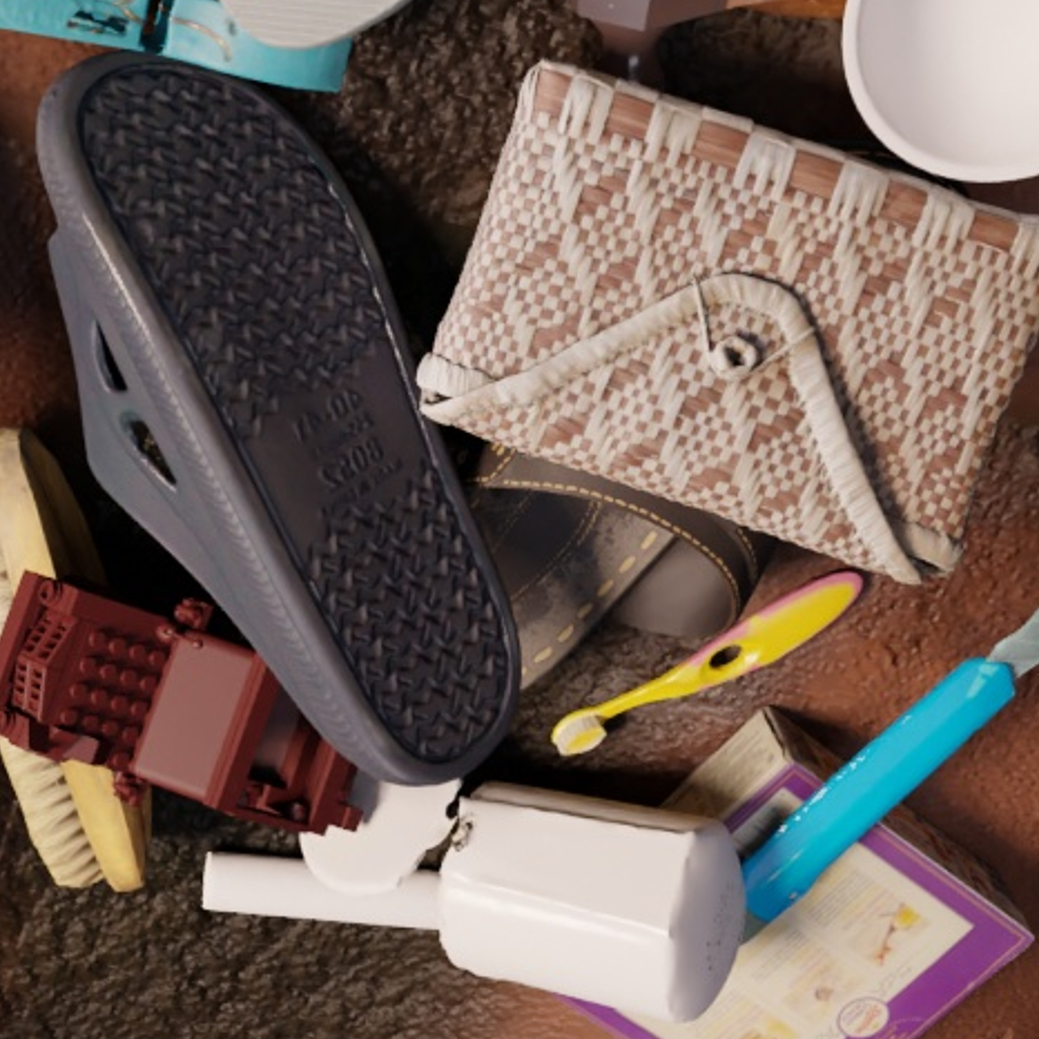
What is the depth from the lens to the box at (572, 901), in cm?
78.5
